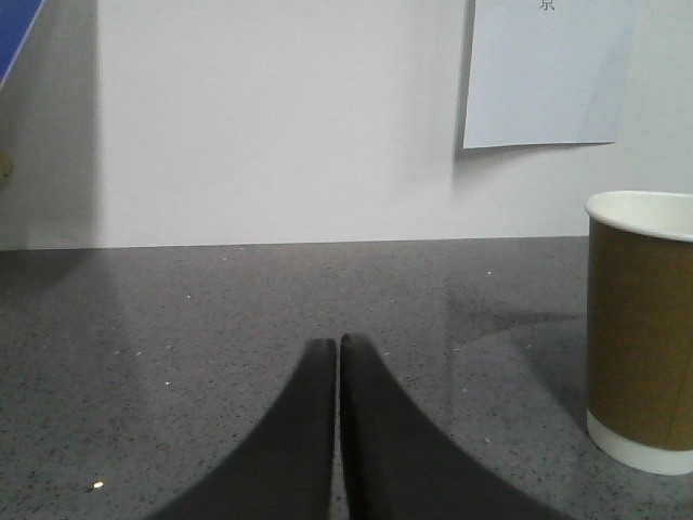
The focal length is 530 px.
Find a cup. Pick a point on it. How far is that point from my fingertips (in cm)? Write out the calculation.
Where the fingertips would meet: pixel (335, 370), depth: about 12.0 cm
Cup: pixel (641, 332), depth: about 26.6 cm
Forward = object depth - fingertip depth = 26.6 - 12.0 = 14.6 cm
Right of the fingertips: about 15.2 cm
Down from the fingertips: about 1.7 cm
Total distance = sqrt(forward^2 + right^2 + down^2) = sqrt(14.6^2 + 15.2^2 + 1.7^2) = 21.1 cm
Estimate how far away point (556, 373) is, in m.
0.37
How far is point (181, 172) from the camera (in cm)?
63.4
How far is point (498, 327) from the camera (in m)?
0.43
